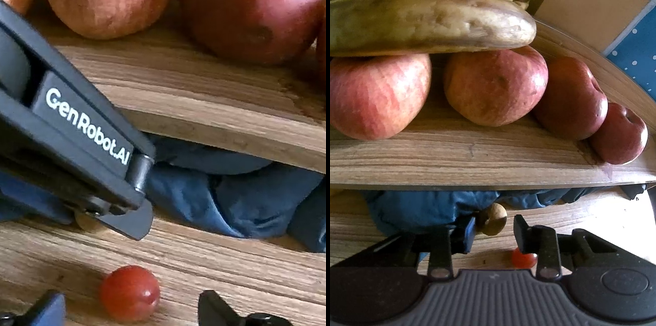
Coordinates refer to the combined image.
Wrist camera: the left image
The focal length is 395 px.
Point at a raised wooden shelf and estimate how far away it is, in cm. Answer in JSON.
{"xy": [204, 98], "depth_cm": 16.1}
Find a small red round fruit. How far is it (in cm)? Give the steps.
Location: (129, 293)
Endpoints: (97, 293), (160, 293)
Apparent size = 160 - 97 = 63 px
Real size ≈ 2.7 cm
Depth = focal length × real size / apparent size = 395 × 2.7 / 63 = 16.9 cm
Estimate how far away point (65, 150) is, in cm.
8.4
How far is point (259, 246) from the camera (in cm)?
19.4
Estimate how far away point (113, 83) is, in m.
0.169
